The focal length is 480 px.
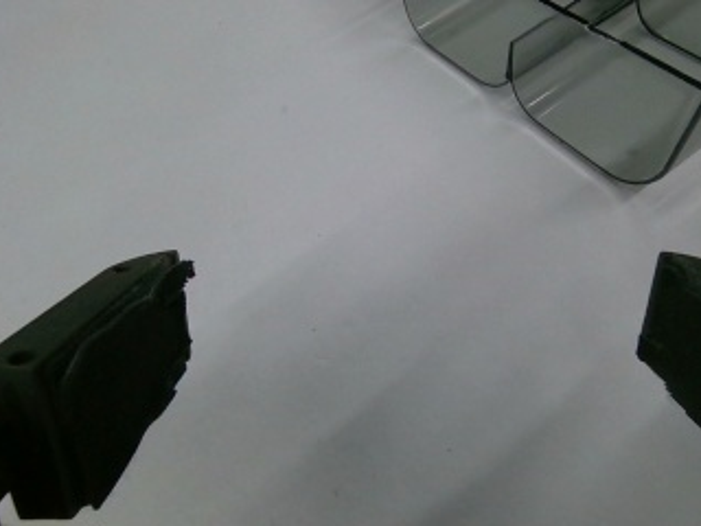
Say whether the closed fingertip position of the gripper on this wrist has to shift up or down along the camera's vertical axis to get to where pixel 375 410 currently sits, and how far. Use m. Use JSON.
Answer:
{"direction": "down", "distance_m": 0.039}

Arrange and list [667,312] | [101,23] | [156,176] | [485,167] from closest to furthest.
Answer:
[667,312]
[485,167]
[156,176]
[101,23]

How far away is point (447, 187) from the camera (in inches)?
6.27

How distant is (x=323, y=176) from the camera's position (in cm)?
17.3

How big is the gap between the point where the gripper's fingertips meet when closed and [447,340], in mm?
33

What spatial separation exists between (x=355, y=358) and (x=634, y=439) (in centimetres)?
7.5

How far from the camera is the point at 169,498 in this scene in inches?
5.17

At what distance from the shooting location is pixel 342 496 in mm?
122

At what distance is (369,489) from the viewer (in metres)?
0.121

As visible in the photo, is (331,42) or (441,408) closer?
(441,408)

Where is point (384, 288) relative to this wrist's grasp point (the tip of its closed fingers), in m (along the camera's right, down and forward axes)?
(-0.006, 0.006, 0.036)

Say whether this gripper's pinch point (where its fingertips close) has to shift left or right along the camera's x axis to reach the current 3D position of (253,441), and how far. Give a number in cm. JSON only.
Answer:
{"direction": "left", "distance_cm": 4.4}

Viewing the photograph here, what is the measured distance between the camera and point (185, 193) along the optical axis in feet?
0.601

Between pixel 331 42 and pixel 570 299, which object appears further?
pixel 331 42

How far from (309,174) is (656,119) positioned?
11.0 cm

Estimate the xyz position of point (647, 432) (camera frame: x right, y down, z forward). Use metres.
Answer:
(0.074, 0.042, 0.113)

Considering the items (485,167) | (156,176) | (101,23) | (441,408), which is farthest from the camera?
(101,23)

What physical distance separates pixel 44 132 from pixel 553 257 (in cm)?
21.9

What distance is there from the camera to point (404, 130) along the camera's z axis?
17.5cm

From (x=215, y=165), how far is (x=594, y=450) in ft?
0.519

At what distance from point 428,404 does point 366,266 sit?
47 millimetres

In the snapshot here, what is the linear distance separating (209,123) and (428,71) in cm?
9.2

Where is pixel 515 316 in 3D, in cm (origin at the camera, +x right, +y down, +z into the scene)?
(4.7, 1.5, 13.4)

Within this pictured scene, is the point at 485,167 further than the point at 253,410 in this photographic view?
Yes

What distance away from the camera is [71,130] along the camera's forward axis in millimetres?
216

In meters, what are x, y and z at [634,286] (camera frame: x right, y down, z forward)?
(0.081, 0.007, 0.130)

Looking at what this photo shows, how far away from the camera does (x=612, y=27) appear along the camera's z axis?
17.3cm
